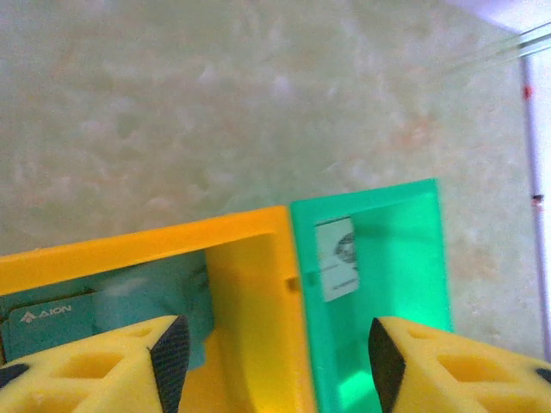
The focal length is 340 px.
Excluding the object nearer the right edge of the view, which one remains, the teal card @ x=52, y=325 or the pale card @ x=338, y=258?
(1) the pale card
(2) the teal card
(2) the teal card
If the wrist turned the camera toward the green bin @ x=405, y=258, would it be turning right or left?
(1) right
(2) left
(1) right
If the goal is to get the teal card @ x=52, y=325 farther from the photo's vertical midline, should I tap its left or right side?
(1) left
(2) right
(2) right
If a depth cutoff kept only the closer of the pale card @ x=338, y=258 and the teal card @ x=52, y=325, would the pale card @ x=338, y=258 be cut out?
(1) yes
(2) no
(1) yes
